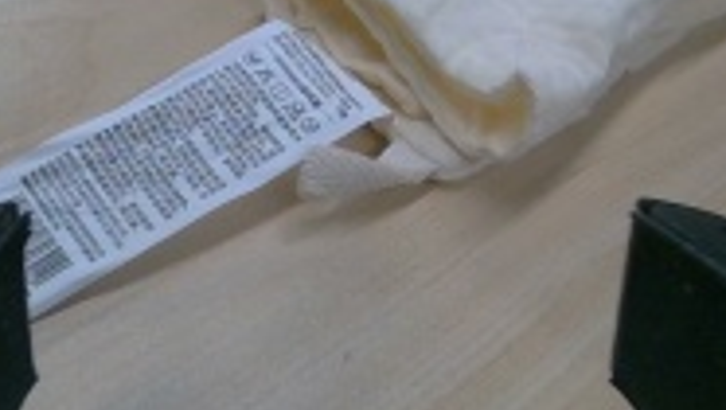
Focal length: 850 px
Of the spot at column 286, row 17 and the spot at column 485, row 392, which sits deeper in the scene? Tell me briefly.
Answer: It's the spot at column 286, row 17.
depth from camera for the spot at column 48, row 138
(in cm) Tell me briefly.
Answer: Its depth is about 15.9 centimeters.
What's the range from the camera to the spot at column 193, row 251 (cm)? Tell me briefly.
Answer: The depth is 15.5 centimeters.
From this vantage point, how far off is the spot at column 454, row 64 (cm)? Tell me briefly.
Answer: Close to 17.6 centimeters.
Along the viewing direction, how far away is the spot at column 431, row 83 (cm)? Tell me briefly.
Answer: It's about 18.1 centimeters away.
